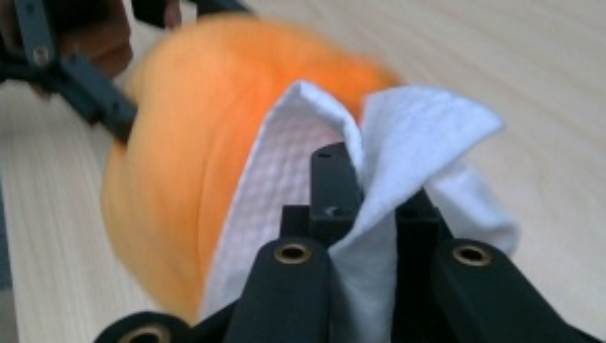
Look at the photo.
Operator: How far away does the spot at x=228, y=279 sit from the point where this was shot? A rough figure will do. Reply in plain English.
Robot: Measured from the camera, the spot at x=228, y=279 is 10 centimetres away.
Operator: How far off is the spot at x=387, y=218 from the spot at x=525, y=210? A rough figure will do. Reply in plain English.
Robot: In the real scene, the spot at x=525, y=210 and the spot at x=387, y=218 are separated by 16 centimetres, point to point.
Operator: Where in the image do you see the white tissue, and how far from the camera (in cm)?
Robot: x=389, y=155, 9 centimetres
